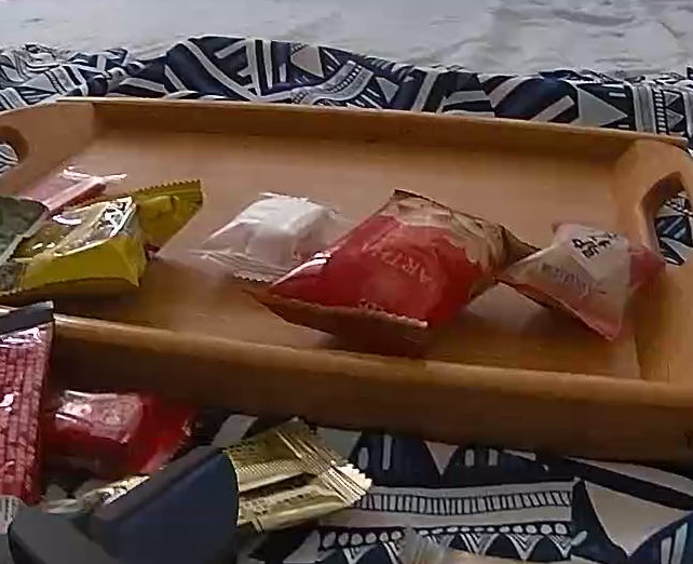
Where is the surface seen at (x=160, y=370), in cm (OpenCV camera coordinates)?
(-5.4, 2.5, 22.7)

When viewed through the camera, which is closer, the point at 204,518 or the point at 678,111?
the point at 204,518

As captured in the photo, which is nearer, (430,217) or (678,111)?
(430,217)

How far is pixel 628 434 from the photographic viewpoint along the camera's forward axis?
0.20 meters

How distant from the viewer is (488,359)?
24.7 cm

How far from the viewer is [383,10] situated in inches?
36.37

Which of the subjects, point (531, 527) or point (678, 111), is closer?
point (531, 527)

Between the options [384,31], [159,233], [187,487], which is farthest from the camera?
[384,31]

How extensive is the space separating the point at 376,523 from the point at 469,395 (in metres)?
0.04

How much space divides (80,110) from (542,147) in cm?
26.9

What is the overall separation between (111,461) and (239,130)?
0.28 metres

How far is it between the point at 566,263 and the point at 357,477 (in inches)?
4.18

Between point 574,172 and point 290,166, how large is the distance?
0.473 ft

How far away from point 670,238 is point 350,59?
0.952ft

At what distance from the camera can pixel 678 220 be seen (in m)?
0.33

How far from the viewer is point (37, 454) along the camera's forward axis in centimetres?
19.2

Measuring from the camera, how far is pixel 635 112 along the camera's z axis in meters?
0.47

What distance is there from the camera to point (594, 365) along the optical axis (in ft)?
0.79

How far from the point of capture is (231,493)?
0.12 meters

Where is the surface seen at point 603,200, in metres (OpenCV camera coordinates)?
(0.120, -0.039, 0.365)

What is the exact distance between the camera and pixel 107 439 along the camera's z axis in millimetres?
202

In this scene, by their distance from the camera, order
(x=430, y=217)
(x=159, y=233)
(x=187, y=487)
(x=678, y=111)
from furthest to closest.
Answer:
(x=678, y=111) > (x=159, y=233) > (x=430, y=217) > (x=187, y=487)

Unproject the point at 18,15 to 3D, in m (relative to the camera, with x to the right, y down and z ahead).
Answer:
(-0.485, -0.372, 1.053)
